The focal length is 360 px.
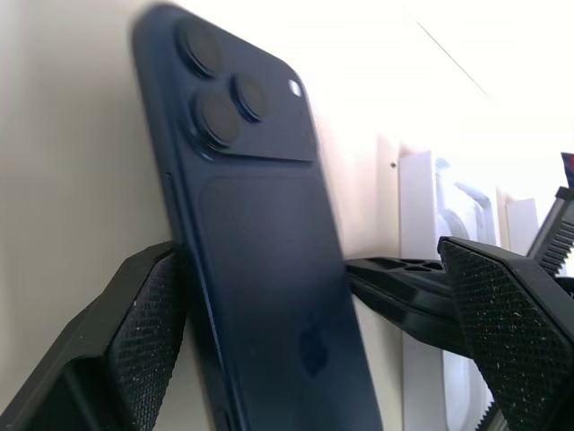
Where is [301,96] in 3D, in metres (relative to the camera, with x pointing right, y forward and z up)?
(0.006, 0.134, 0.046)

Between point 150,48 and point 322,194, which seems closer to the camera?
point 150,48

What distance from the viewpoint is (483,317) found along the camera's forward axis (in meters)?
0.079

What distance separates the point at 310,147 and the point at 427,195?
0.322 ft

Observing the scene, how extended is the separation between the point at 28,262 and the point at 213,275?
4.1cm

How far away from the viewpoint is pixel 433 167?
0.202 meters

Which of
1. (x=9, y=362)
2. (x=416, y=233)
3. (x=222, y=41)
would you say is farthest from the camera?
(x=416, y=233)

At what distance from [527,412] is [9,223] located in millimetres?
112

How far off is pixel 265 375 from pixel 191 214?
4.6 centimetres

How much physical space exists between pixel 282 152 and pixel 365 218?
78mm

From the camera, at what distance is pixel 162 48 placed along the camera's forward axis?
85 mm

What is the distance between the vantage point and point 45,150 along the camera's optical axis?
8.4cm

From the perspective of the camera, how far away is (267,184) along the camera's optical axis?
110 millimetres

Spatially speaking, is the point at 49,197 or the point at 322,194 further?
the point at 322,194

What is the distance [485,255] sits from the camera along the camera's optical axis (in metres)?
0.080

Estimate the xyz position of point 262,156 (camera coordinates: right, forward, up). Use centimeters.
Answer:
(-0.8, 11.0, 1.9)

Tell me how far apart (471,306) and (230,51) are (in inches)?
3.81

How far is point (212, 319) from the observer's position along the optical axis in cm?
8.4

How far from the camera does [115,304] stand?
6.4 centimetres

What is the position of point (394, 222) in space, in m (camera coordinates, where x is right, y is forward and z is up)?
(0.061, 0.200, -0.003)

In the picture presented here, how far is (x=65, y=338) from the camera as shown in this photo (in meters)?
0.060

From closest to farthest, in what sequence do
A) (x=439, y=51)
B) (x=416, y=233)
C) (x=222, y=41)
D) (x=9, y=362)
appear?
1. (x=9, y=362)
2. (x=222, y=41)
3. (x=416, y=233)
4. (x=439, y=51)

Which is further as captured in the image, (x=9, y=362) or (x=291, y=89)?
(x=291, y=89)
